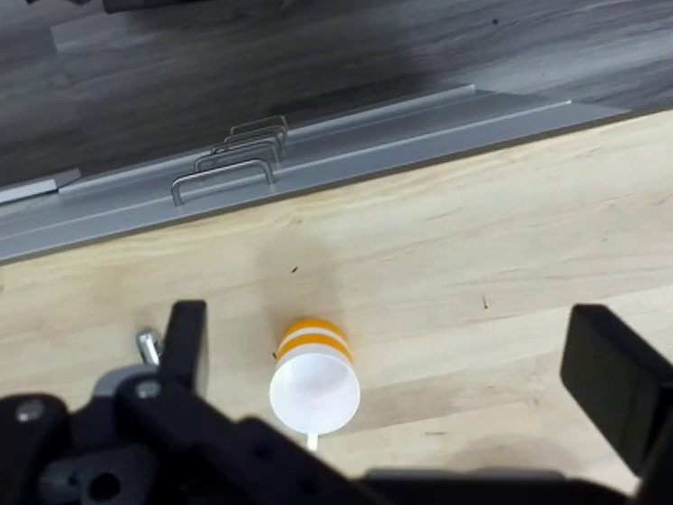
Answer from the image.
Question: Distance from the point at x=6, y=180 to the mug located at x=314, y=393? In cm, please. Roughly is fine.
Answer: 128

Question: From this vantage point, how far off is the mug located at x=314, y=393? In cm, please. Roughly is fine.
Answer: 53

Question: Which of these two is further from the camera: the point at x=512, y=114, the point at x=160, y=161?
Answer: point at x=160, y=161

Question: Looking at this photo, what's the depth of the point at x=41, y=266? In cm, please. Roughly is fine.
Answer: 58

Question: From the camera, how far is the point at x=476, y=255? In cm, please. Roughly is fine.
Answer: 60

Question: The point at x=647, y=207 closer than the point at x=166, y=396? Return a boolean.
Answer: False

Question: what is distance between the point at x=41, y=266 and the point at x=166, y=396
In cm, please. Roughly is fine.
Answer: 53

